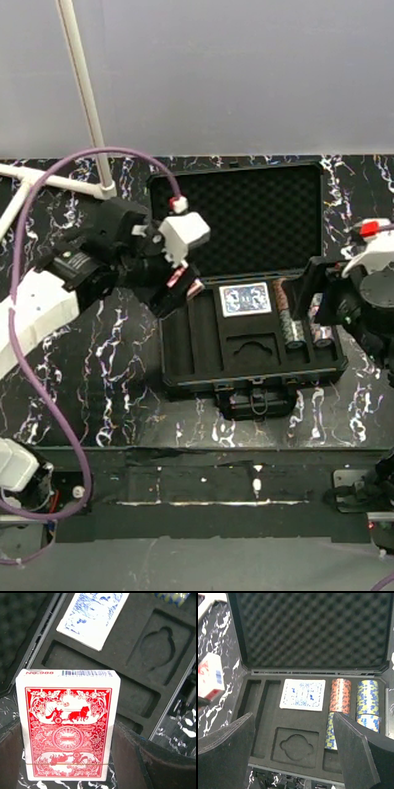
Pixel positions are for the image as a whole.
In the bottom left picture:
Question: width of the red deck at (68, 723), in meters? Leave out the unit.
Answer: 0.062

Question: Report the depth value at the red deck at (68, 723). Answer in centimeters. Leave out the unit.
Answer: 12.8

